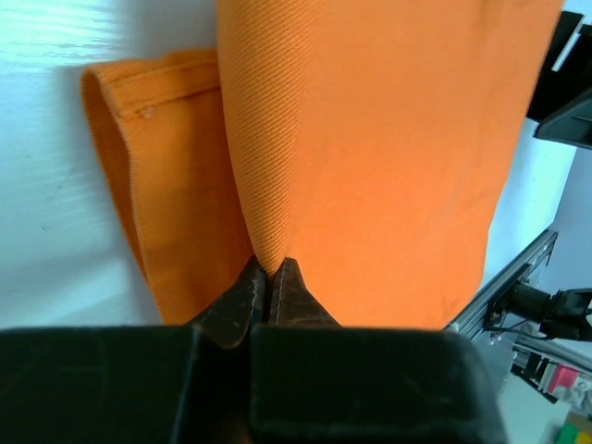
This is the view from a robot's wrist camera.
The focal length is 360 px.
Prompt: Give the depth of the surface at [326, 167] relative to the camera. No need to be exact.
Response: 17 centimeters

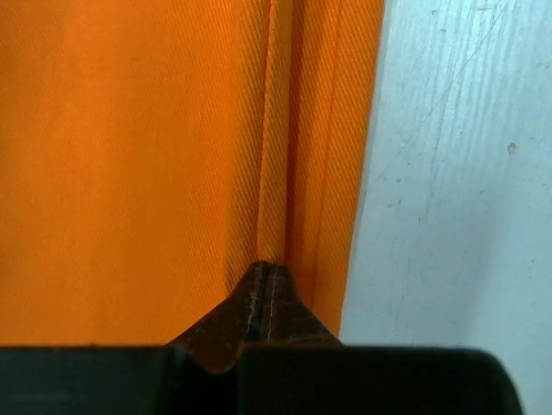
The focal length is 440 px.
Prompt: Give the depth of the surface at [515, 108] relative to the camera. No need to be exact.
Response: 14 centimeters

